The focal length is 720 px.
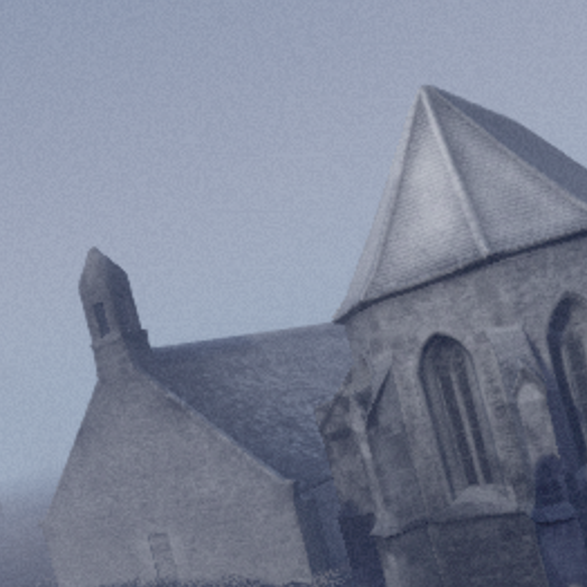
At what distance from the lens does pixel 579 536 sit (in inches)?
558

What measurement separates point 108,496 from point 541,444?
18.1 meters

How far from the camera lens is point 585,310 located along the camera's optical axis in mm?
16464

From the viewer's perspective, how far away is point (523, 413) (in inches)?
577

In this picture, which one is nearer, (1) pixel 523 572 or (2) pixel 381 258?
(1) pixel 523 572

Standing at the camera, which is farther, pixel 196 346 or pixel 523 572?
pixel 196 346

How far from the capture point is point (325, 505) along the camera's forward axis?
79.0 feet

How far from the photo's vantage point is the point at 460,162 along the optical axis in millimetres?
18022

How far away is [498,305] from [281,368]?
16838 millimetres

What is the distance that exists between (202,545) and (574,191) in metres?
15.7

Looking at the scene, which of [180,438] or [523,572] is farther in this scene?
[180,438]

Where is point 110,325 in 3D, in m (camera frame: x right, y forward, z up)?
(-6.90, 26.74, -1.25)

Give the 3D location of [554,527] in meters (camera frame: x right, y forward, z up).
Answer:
(5.00, 14.22, -4.60)

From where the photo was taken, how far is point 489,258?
15.9m

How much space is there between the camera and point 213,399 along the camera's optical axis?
87.0 feet

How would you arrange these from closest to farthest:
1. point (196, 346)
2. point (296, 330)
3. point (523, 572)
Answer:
1. point (523, 572)
2. point (196, 346)
3. point (296, 330)

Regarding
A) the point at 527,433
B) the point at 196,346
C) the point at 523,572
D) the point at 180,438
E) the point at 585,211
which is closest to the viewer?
the point at 527,433

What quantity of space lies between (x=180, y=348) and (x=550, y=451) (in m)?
18.2

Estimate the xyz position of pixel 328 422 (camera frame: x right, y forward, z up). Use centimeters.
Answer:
(90, 1958, -356)

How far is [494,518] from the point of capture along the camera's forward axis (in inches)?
623

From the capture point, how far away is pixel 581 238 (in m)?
16.6

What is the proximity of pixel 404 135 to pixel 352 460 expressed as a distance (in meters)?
8.18

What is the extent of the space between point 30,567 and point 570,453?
1279 inches
